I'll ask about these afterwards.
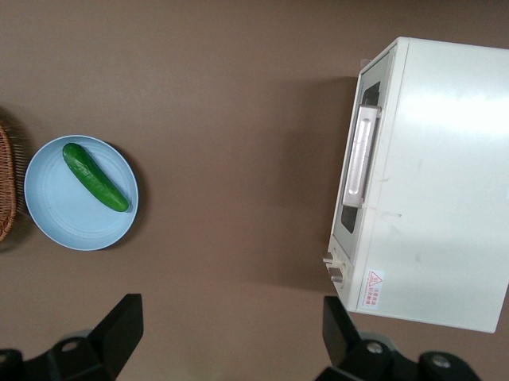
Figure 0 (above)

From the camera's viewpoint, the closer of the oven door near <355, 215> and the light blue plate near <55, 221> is the oven door.
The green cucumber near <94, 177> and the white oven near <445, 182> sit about 22.2 inches from each other.
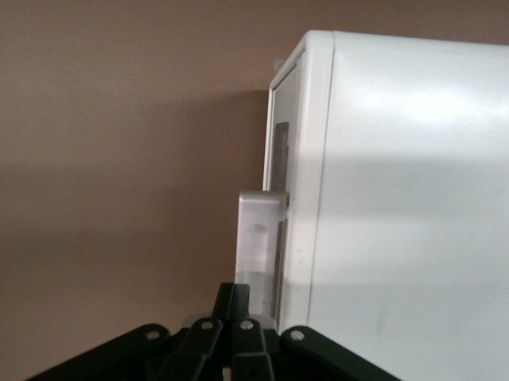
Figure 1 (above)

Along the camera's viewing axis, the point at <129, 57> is 12.5 inches out.
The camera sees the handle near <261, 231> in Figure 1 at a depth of 6.8 inches.
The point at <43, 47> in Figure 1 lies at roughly 12.2 inches from the camera.
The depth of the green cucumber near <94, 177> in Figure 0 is 22.1 inches.
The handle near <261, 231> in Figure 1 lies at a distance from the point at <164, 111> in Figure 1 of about 8.7 inches.
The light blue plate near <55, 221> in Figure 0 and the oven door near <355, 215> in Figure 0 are 22.5 inches apart.
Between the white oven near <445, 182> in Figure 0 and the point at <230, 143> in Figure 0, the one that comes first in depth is the white oven near <445, 182> in Figure 0.
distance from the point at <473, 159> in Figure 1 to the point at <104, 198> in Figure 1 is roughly 13.4 inches
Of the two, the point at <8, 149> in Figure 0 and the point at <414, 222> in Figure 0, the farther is the point at <8, 149> in Figure 0.
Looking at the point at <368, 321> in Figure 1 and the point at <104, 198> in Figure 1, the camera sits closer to the point at <368, 321> in Figure 1.
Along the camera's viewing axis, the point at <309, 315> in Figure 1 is 6.4 inches out.
